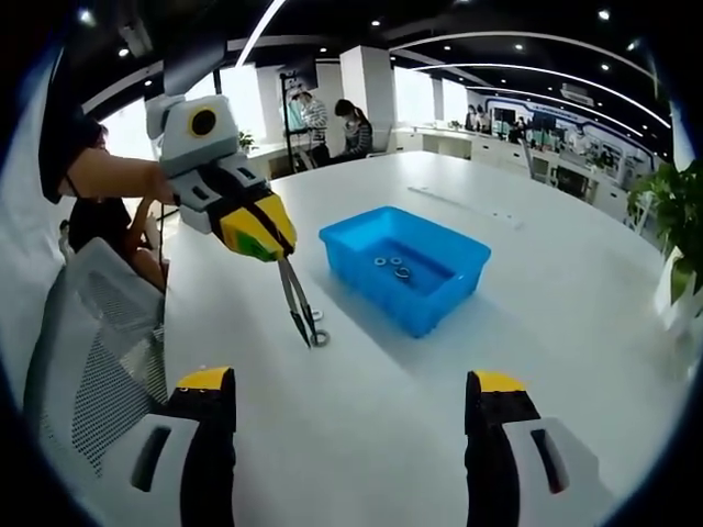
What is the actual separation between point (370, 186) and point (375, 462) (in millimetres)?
599

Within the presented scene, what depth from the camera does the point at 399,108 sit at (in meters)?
3.867

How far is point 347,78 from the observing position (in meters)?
3.286

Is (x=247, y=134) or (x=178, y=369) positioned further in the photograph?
(x=247, y=134)

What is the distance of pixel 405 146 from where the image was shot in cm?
306.7

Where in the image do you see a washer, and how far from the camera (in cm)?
(320, 339), 21.3 cm

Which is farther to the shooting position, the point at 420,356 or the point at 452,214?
the point at 452,214

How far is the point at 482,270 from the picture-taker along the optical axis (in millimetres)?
273

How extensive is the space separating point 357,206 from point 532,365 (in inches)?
16.50

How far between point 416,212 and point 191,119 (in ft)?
1.319

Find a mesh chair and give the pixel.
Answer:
(100, 363)

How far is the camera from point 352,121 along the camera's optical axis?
194.7 centimetres

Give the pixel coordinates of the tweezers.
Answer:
(298, 302)

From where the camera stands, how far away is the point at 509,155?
5.824 feet

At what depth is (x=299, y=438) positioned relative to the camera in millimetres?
134

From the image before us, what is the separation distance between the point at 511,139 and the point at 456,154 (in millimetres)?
2334

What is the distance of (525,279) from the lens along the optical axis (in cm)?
24.8

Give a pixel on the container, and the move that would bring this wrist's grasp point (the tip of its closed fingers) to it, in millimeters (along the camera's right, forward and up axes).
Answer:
(439, 302), offset (68, 55, 35)

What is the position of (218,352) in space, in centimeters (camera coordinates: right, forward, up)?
(-13.9, 20.0, -8.6)

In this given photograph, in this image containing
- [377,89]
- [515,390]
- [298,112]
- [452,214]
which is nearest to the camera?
[515,390]

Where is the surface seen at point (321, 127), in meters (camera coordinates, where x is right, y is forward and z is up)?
(-0.305, 1.963, 1.388)
